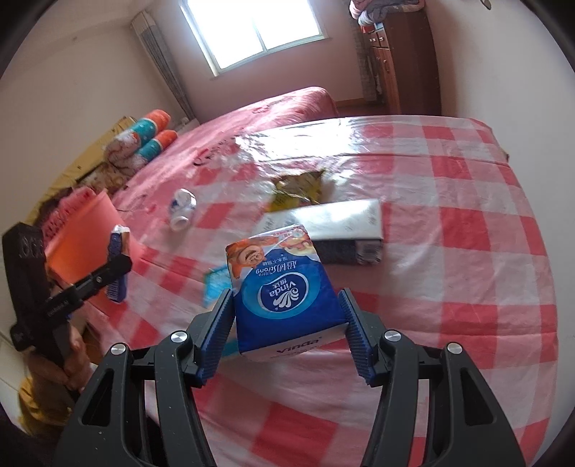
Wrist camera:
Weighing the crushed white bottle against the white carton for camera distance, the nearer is the white carton.
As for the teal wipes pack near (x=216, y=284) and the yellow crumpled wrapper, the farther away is the yellow crumpled wrapper.
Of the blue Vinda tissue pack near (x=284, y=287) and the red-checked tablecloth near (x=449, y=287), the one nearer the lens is the blue Vinda tissue pack.
